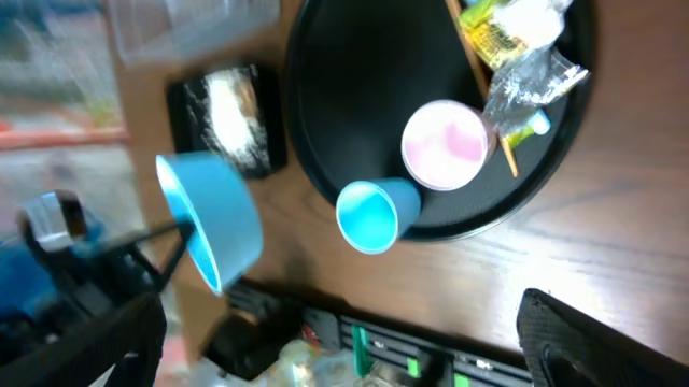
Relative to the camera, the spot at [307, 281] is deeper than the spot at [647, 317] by 263 mm.
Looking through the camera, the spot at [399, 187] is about 390 mm away.
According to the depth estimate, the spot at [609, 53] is 294 mm from the camera.
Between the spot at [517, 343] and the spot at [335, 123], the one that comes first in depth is the spot at [517, 343].
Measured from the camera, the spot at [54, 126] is 765 mm away.
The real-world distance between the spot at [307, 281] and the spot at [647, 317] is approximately 429 mm.
